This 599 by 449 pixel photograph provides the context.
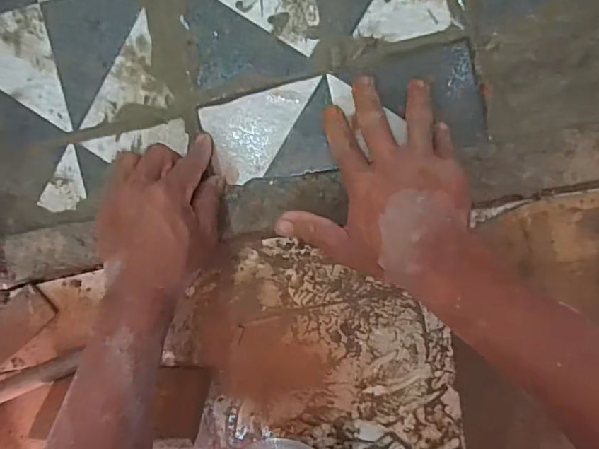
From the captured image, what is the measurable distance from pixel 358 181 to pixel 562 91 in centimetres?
20.1

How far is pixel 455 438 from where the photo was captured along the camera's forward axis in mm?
476

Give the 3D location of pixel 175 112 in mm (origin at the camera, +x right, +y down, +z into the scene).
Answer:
(-116, -104, 471)

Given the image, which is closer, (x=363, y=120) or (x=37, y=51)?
(x=363, y=120)

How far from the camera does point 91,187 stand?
1.586 feet

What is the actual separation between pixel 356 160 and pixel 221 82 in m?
0.156

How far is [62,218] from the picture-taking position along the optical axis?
0.484m

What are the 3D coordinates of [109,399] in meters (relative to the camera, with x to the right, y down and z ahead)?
(-0.131, 0.120, 0.334)

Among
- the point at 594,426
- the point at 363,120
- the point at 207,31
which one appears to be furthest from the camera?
the point at 207,31

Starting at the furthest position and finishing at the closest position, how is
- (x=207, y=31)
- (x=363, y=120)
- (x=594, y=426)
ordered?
(x=207, y=31), (x=363, y=120), (x=594, y=426)

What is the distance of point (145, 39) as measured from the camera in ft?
1.537

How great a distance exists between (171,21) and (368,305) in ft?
1.046

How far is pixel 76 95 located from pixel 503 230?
1.365 feet

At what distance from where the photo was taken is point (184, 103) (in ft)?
1.540

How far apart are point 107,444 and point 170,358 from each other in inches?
7.24

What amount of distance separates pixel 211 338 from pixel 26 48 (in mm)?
329

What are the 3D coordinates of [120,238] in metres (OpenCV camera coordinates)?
(-0.139, 0.011, 0.386)

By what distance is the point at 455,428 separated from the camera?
18.72 inches

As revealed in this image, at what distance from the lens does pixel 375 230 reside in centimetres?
37.6

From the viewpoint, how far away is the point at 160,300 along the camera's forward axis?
36.9 cm

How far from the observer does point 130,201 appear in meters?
0.384

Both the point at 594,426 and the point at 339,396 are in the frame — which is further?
the point at 339,396
